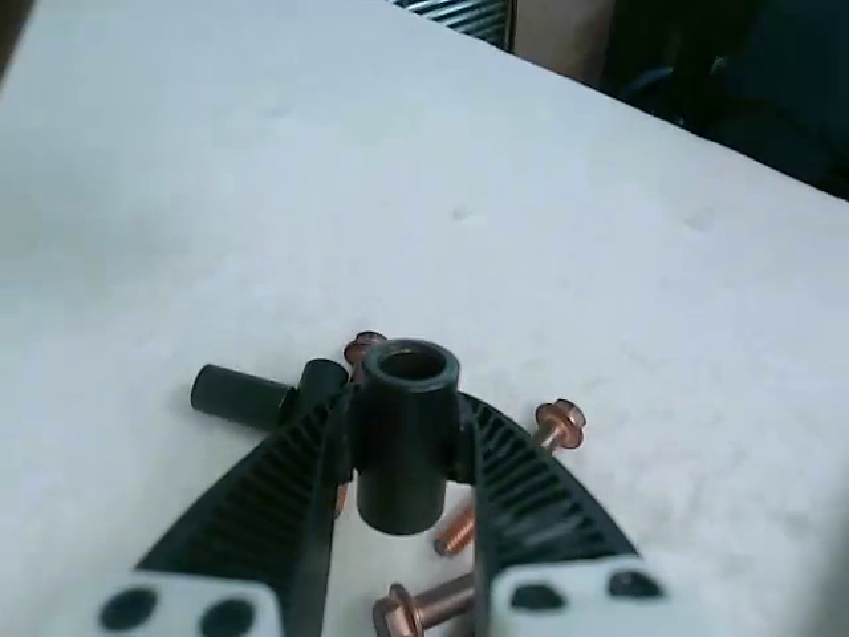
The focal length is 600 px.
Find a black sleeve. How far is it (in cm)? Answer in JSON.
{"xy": [402, 463], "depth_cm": 12.4}
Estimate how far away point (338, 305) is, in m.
0.28
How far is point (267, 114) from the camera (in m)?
0.39
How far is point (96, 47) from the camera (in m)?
0.43
